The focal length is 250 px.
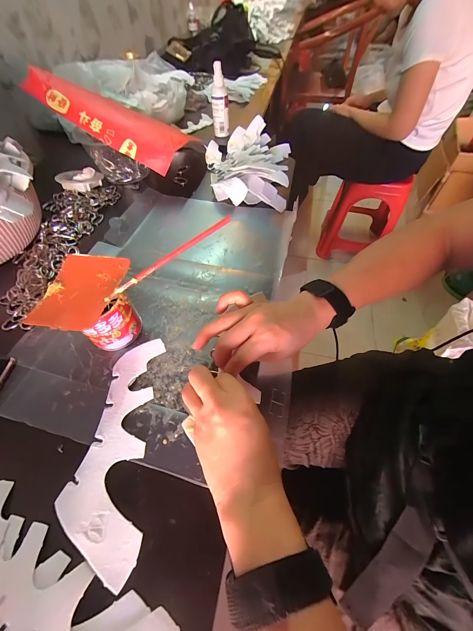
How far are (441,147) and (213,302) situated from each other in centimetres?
160.6

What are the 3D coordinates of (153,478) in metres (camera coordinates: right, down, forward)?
(-0.079, 0.156, 0.238)

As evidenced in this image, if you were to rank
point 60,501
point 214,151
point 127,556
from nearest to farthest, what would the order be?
point 127,556, point 60,501, point 214,151

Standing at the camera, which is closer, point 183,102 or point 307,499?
point 307,499

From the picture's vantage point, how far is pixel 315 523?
13.12 inches

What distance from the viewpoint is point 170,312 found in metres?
0.346

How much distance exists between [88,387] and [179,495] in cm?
15.8

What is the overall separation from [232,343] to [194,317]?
99 mm

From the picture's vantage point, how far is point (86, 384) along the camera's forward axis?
0.293m

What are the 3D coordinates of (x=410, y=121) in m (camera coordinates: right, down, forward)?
(0.630, -0.701, 0.904)

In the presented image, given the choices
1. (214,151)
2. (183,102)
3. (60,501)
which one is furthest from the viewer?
(183,102)

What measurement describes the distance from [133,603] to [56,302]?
27.4 cm

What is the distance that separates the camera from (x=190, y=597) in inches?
7.75

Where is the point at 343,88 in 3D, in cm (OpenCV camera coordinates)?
(83.6, -177.5, 195.3)

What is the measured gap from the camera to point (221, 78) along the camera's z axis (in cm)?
55.4

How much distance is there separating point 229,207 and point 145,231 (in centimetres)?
16.6

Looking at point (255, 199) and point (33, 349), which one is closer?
point (33, 349)

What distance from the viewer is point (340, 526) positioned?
1.070 feet

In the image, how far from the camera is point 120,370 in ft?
0.974

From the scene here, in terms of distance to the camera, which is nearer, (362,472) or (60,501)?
(60,501)

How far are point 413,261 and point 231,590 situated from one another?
0.344m

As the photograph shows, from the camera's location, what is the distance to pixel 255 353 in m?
0.256

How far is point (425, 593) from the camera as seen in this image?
241 mm
